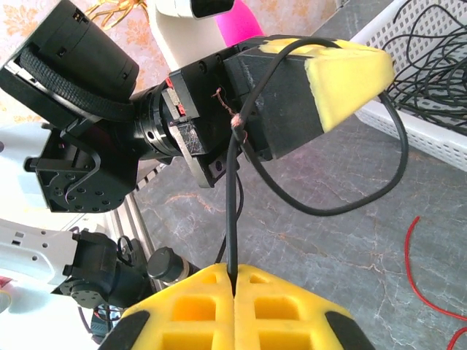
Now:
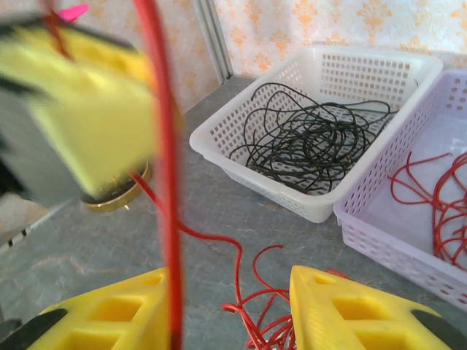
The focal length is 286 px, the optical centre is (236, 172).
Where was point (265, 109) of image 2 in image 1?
[410, 34]
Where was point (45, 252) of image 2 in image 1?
[175, 189]
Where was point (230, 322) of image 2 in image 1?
[365, 277]
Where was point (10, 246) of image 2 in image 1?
[146, 181]
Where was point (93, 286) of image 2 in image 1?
[220, 223]
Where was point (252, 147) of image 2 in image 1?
hidden
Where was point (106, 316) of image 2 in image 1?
on the gripper
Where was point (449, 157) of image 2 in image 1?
out of view
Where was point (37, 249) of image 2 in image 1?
[168, 186]
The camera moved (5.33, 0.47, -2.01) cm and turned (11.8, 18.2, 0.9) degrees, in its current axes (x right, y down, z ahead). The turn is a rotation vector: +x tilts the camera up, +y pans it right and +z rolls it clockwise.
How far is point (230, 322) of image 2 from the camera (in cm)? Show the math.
Same point in image 1: (365, 277)
Lens distortion: small
Corrected for the turn = (365, 277) rotated by (-11.8, -18.2, -0.9) degrees = (275, 336)
Shift in x = 275 − 230 = 45 px
Pixels from centre = 275 − 236 = 39 px
Depth = (focal length × move right − pixels from centre × move ahead) ÷ shift = (286 × 5.33 − 39 × (-2.01)) ÷ 45 = (1524.38 − (-78.39)) ÷ 45 = 1602.77 ÷ 45 = 35.6 cm
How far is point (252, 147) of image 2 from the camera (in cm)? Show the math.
Same point in image 1: hidden, so can't triangulate
Depth ≈ 53.5 cm
